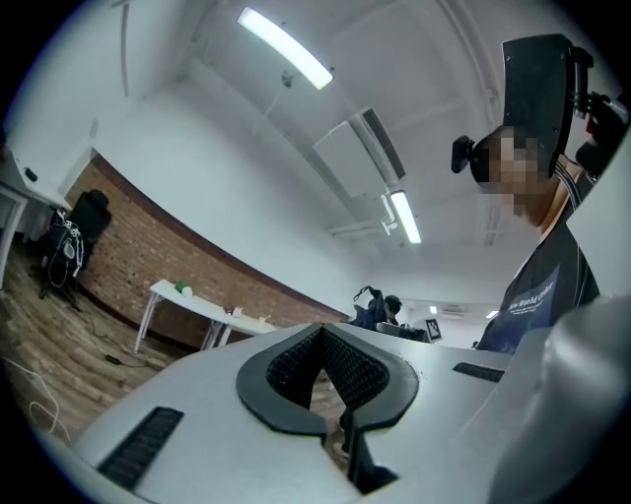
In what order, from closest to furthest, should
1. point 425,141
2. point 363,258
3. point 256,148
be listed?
point 425,141, point 256,148, point 363,258

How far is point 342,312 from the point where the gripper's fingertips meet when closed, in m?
3.63

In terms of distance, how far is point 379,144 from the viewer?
1324 mm

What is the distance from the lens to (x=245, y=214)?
6.583 feet

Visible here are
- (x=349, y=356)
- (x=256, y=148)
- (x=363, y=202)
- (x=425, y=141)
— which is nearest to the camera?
(x=349, y=356)

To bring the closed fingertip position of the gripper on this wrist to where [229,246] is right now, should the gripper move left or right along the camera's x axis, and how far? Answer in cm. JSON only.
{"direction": "left", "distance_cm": 122.7}

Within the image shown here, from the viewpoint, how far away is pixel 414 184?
7.294 ft

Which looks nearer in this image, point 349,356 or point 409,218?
point 349,356

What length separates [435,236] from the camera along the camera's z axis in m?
2.99

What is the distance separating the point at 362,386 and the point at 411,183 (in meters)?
2.96

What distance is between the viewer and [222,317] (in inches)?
55.28

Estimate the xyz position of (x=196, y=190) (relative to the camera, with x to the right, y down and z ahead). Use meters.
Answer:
(-1.585, -0.792, 1.530)

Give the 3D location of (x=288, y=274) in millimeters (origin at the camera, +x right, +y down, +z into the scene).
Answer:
(-526, 379, 2464)

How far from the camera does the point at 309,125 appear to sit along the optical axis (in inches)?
71.35

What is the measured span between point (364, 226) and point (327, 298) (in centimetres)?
166.2

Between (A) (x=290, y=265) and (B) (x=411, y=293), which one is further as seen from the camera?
(B) (x=411, y=293)

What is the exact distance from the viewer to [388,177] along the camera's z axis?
165.9 centimetres

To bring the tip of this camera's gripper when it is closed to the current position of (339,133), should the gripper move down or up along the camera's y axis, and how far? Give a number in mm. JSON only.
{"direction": "up", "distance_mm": 1344}

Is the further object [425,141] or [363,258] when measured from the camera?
[363,258]

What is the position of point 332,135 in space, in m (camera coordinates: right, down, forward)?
(0.144, -1.298, 1.414)

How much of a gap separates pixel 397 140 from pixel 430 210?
151.3cm

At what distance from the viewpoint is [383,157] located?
145.2 cm

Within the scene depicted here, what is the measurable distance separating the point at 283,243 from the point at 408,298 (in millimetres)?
3066

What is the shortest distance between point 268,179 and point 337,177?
1.15 m

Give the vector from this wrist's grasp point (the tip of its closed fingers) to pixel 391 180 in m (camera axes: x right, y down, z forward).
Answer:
(0.899, -0.951, 1.564)

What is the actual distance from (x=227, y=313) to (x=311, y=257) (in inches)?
67.06

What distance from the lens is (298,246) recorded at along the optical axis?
2.63m
